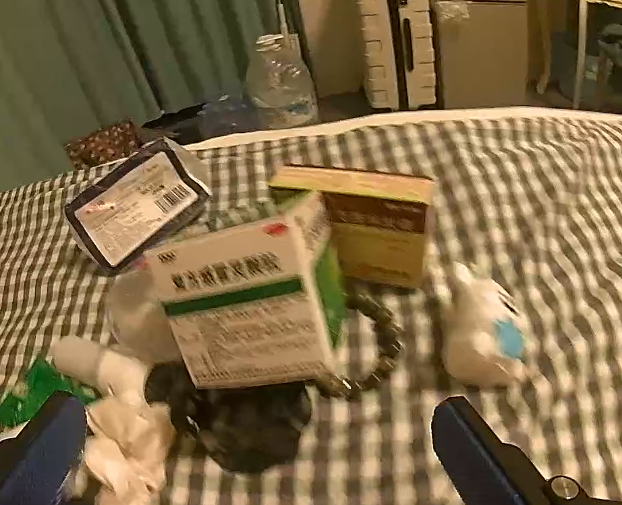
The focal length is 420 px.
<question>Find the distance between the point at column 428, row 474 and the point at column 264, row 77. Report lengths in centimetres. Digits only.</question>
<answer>140.3</answer>
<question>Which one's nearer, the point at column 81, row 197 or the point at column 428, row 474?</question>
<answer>point at column 428, row 474</answer>
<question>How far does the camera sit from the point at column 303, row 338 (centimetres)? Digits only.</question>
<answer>18.2</answer>
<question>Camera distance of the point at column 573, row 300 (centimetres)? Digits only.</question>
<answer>24.5</answer>
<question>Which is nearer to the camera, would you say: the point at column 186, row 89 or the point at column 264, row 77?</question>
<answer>point at column 264, row 77</answer>
